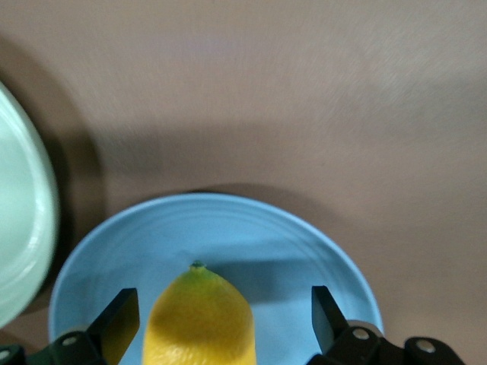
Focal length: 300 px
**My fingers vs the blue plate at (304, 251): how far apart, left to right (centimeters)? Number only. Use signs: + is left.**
-4.4

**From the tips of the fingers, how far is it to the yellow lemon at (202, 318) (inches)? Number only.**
1.1

